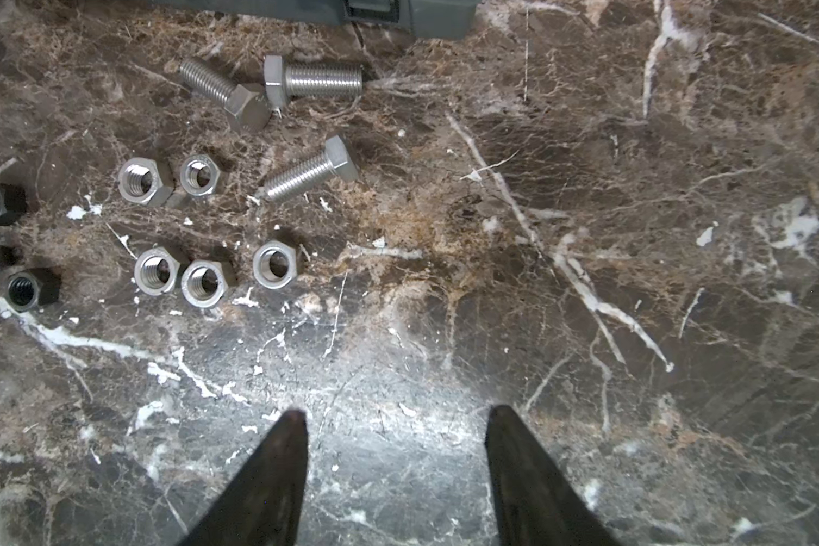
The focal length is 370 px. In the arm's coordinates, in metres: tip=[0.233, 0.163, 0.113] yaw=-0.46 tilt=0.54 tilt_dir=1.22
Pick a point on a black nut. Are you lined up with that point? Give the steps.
Black nut: pixel (35, 284)
Spot straight below the gripper: (411, 333)
Offset right in the image: about -0.206 m
Offset up in the image: about 0.023 m
Image right, in the arm's axes = (cos(yaw), sin(yaw)) = (cos(-0.46), sin(-0.46)) = (0.896, -0.444)
Image up, in the arm's axes = (-sin(yaw), cos(yaw)) = (0.444, 0.896)
Move = offset right * image right + offset up * image up = -0.206 * (0.896, -0.444) + 0.023 * (0.444, 0.896) = (-0.174, 0.112) m
Goal = tip + move = (0.233, 0.163) + (-0.174, 0.112) = (0.059, 0.275) m
Distance to move = sqrt((-0.174)^2 + 0.112^2) = 0.207 m
Lined up (within 0.02 m)? 0.207 >= 0.02, so no
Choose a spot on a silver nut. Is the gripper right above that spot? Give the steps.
Silver nut: pixel (147, 182)
Spot straight below the gripper: (411, 333)
Offset right in the image: about -0.152 m
Offset up in the image: about 0.077 m
Image right, in the arm's axes = (cos(yaw), sin(yaw)) = (cos(-0.46), sin(-0.46)) = (0.896, -0.444)
Image up, in the arm's axes = (-sin(yaw), cos(yaw)) = (0.444, 0.896)
Move = offset right * image right + offset up * image up = -0.152 * (0.896, -0.444) + 0.077 * (0.444, 0.896) = (-0.102, 0.136) m
Goal = tip + move = (0.233, 0.163) + (-0.102, 0.136) = (0.131, 0.299) m
Distance to move = sqrt((-0.102)^2 + 0.136^2) = 0.170 m
Lined up (within 0.02 m)? 0.170 >= 0.02, so no
